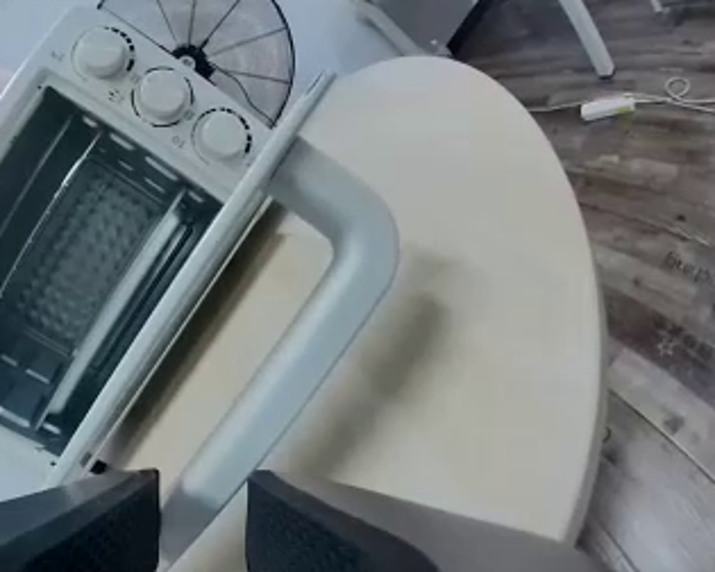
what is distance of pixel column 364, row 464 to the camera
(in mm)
Pixel column 364, row 464 sits about 116 mm away.

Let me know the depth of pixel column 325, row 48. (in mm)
1625 mm, roughly.

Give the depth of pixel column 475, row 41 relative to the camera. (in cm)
The depth is 188.8 cm.

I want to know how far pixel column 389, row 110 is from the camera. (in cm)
27.8 cm from the camera.

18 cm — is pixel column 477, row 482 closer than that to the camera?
yes

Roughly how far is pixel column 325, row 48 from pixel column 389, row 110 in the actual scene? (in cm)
Approximately 172.7 cm.

